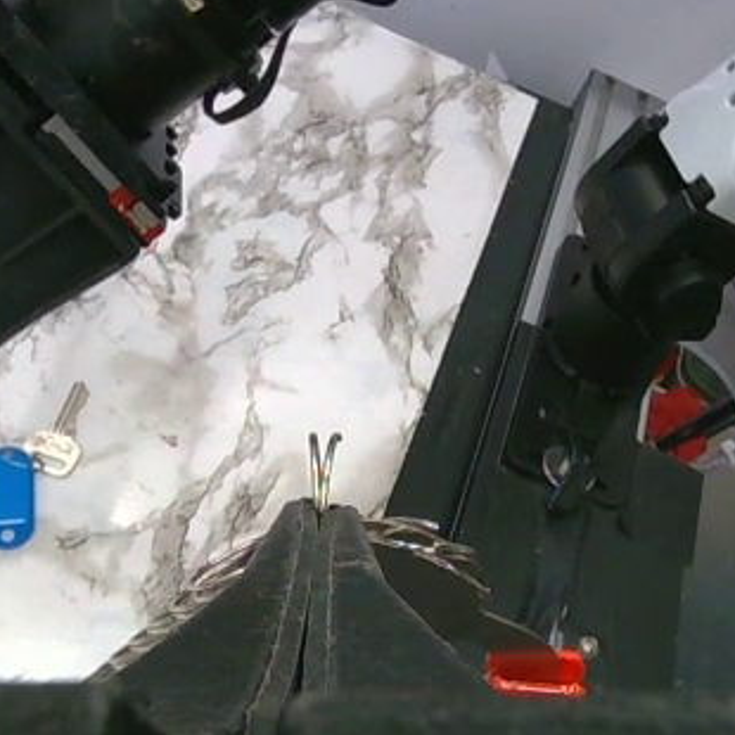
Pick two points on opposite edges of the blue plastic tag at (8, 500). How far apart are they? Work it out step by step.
Physical span ≈ 4.6 cm
Endpoints: (8, 446), (8, 548)
Span in pixels = 548 - 446 = 102 px
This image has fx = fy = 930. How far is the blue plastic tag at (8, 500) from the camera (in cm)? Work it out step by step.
Depth = focal length × physical span / span in pixels = 930 × 4.6 / 102 = 41.9 cm
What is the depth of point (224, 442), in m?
0.454
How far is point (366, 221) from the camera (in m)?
0.573
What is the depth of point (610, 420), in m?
0.522
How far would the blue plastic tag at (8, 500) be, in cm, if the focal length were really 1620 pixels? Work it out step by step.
Depth = focal length × physical span / span in pixels = 1620 × 4.6 / 102 = 73.1 cm
